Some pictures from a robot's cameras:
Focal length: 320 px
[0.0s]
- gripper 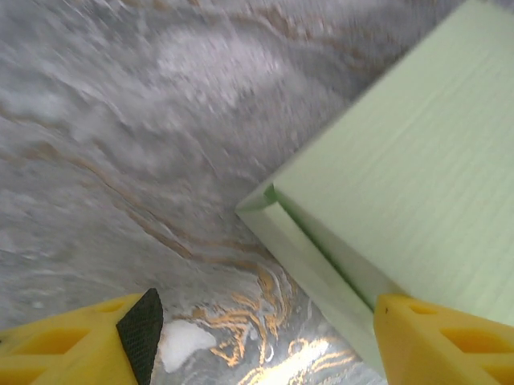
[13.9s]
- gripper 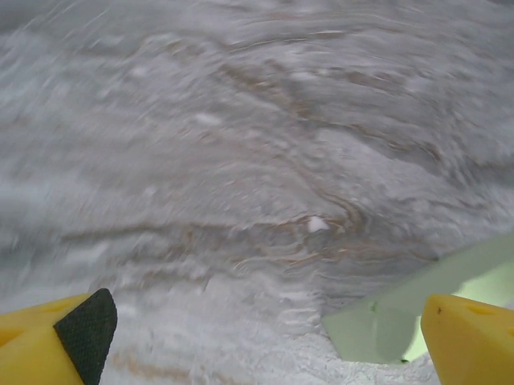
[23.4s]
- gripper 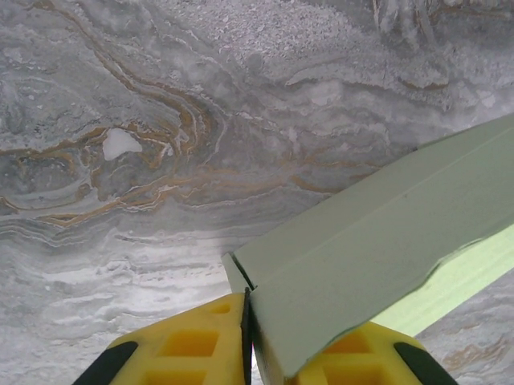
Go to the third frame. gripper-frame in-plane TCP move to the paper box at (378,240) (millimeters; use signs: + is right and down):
(+32, -20)
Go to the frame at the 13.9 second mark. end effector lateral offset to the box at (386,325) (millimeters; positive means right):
+76
